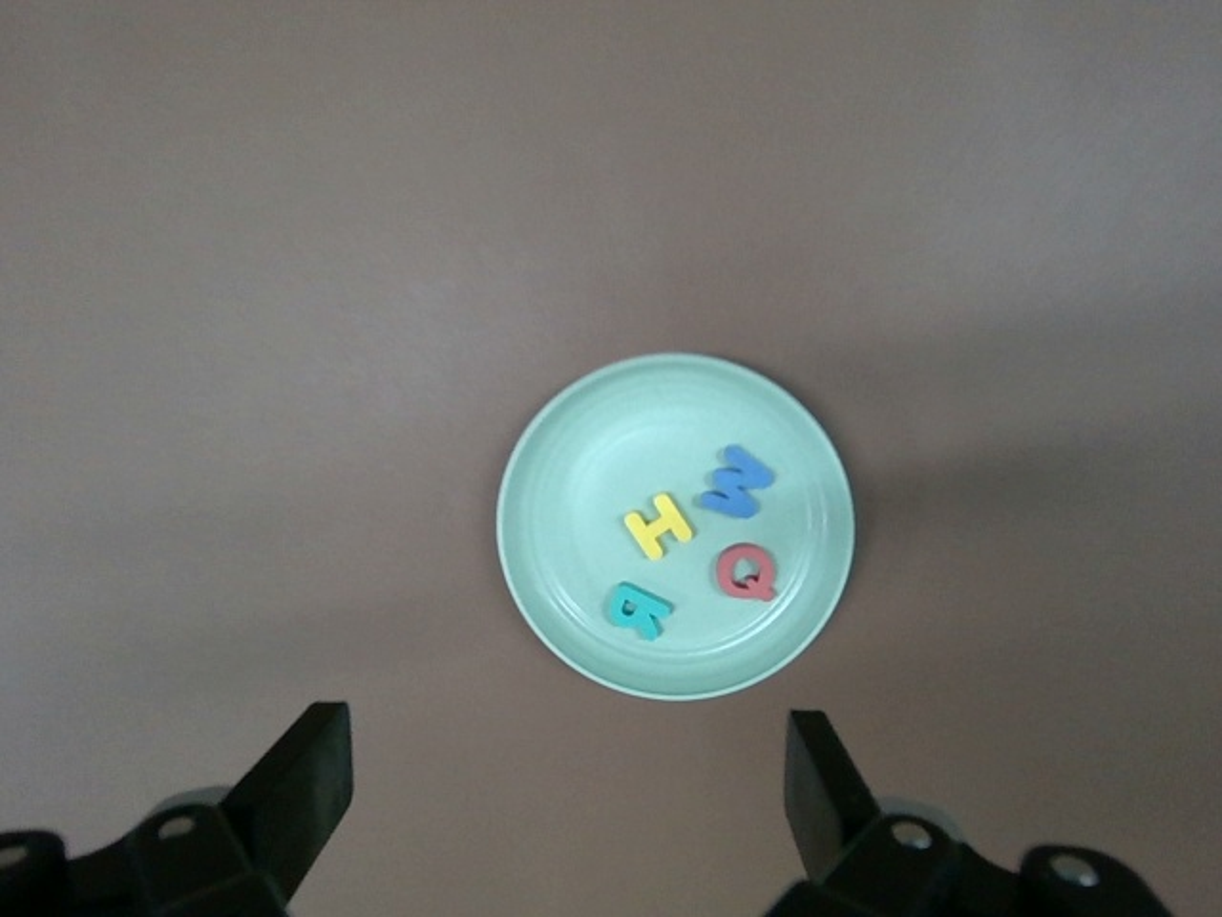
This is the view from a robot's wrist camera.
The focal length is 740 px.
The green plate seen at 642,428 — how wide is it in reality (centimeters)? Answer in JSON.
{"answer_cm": 20.0}

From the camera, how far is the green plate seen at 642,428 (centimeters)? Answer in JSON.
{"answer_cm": 43.2}

